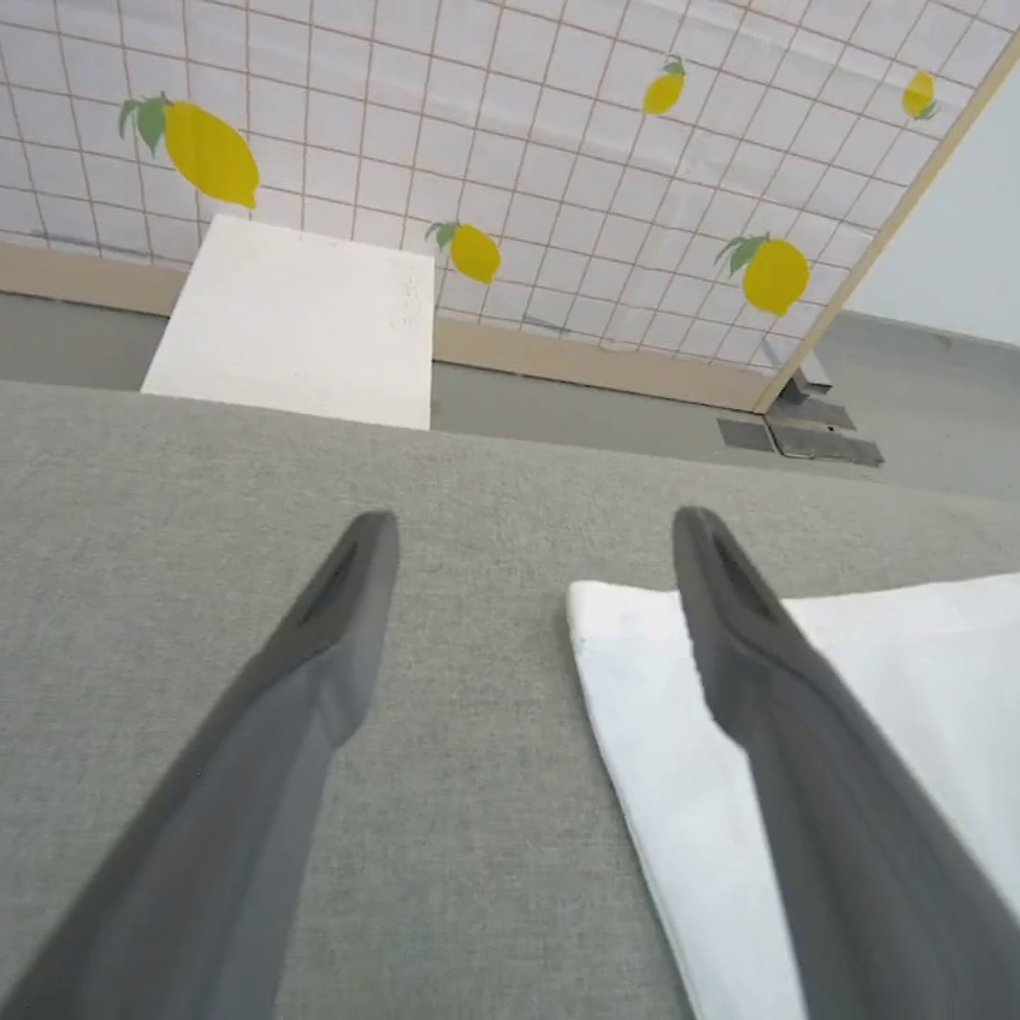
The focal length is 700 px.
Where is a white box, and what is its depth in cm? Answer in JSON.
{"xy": [298, 325], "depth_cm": 62.3}
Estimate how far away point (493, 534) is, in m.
0.25
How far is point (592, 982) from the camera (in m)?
0.16
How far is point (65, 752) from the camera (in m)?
0.17
